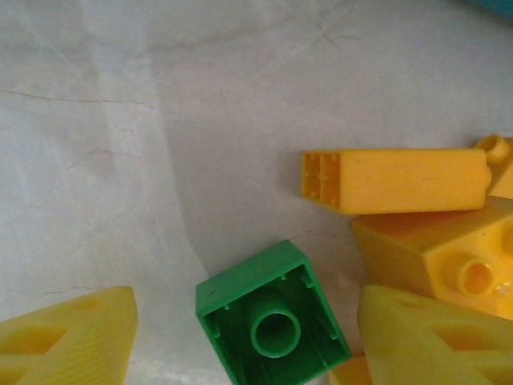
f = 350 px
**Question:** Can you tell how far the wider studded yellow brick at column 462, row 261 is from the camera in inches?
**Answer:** 3.0

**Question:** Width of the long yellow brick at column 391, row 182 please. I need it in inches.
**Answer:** 0.6

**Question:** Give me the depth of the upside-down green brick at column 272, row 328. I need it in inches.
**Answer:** 3.8

